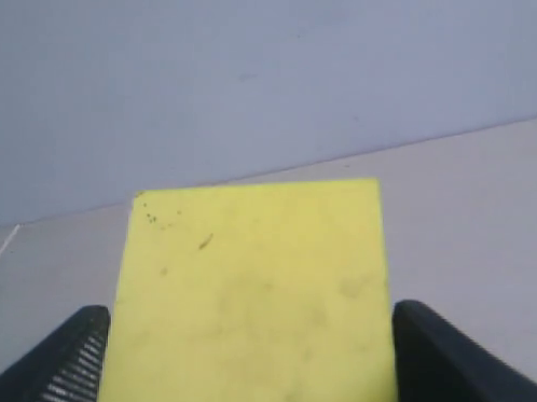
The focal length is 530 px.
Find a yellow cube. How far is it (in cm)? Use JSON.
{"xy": [251, 352], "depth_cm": 10.6}
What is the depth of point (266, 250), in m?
0.118
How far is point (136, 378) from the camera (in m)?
0.108
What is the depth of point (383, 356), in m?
0.101
